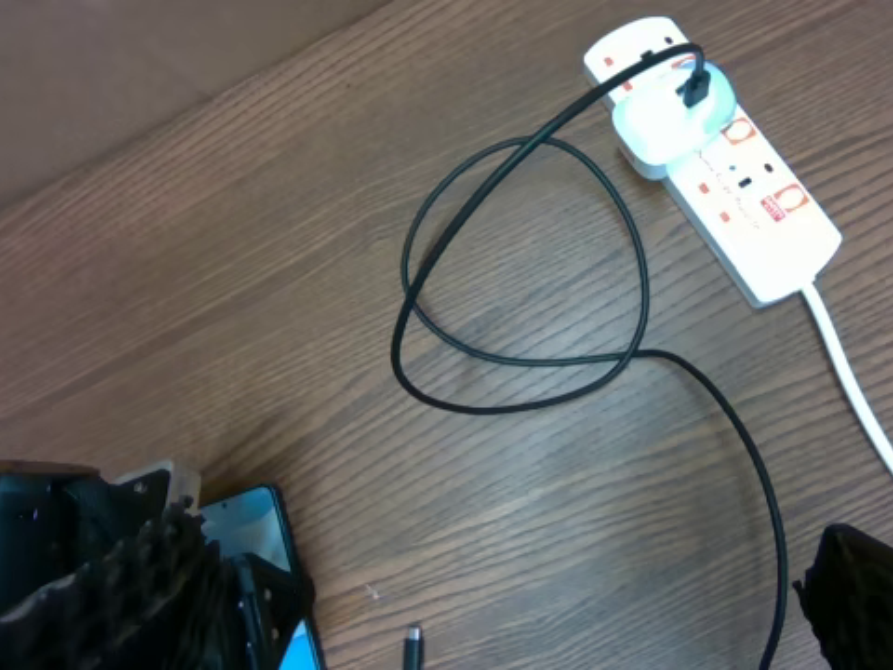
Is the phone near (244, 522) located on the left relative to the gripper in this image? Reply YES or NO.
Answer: YES
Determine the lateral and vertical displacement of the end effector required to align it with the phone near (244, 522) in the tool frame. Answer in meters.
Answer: left 0.188 m / down 0.212 m
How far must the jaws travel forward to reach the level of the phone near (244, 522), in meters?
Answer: 0.240 m
